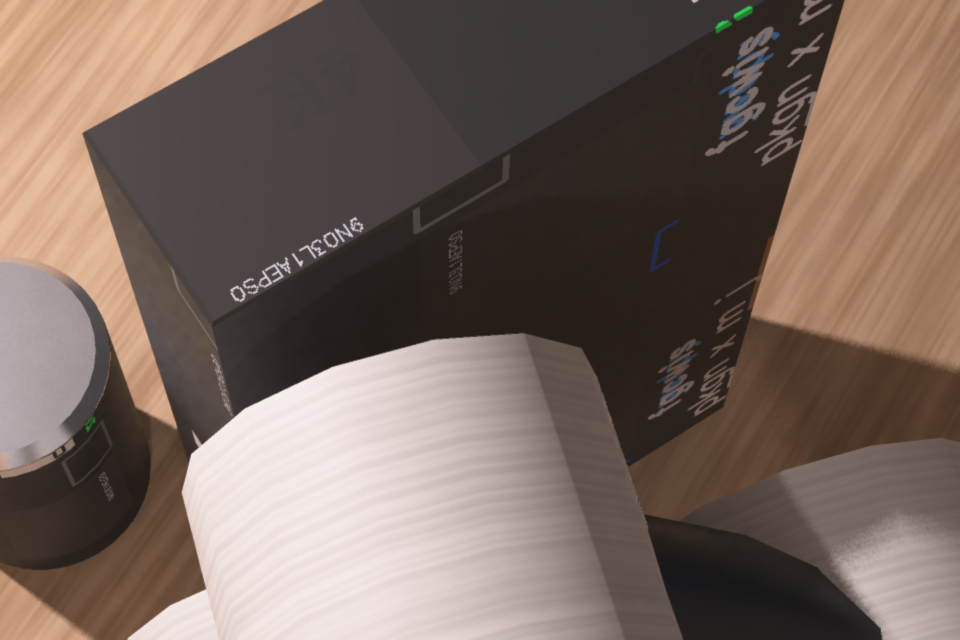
1. What's the depth of the point at <5, 118> in this frame?
85.4 cm.
2. What's the depth of the point at <111, 404> in this frame?
70.9 cm.
3. What's the depth of the point at <456, 354> in this frame?
49.6 cm.
4. What's the depth of the point at <25, 311> in this frame?
70.1 cm.
5. What's the depth of the point at <637, 435> in this frame?
77.0 cm.
6. What's the depth of the point at <835, 638> in this frame?
53.5 cm.
